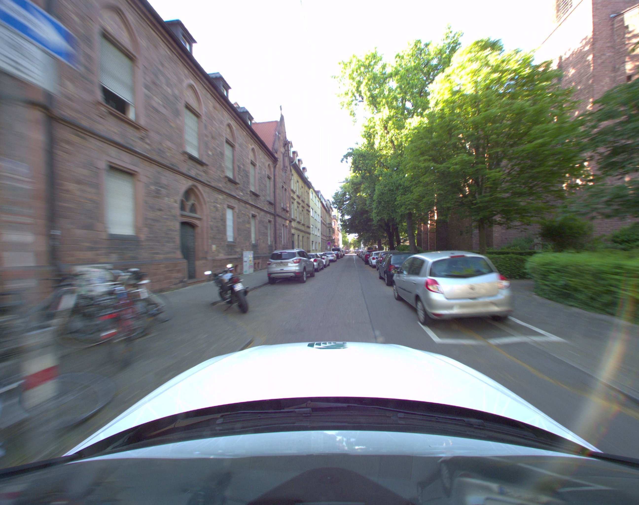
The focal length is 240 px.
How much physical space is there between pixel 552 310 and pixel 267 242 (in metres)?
17.0

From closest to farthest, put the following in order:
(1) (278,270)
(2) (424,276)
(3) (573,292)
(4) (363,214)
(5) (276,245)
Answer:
(2) (424,276) → (3) (573,292) → (1) (278,270) → (5) (276,245) → (4) (363,214)

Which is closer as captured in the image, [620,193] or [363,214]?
[620,193]

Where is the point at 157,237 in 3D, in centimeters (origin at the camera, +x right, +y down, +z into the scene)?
(-588, -47, 843)

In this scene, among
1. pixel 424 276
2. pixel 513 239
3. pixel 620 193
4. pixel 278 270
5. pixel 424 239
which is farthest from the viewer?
pixel 424 239

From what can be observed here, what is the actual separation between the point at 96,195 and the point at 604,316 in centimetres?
1222

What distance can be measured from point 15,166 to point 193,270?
10224mm

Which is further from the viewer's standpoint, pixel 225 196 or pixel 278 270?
pixel 225 196

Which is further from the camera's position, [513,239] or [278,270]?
[513,239]

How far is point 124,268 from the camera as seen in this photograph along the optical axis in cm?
709

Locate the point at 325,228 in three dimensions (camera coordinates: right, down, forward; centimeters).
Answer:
(48, -567, 6062)

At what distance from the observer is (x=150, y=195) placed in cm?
808

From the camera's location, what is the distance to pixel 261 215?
717 inches

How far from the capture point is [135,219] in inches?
306

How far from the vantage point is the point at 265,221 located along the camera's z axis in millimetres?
18960

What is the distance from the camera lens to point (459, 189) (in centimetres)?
1231

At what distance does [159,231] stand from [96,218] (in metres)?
2.13

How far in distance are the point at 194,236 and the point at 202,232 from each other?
467 millimetres

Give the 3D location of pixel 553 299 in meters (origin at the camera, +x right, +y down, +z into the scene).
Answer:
(5.96, 1.25, 6.21)

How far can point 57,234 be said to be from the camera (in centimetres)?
548

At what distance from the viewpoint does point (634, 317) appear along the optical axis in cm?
444

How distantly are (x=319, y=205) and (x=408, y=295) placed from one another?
44.6 metres

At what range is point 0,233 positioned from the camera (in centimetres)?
488
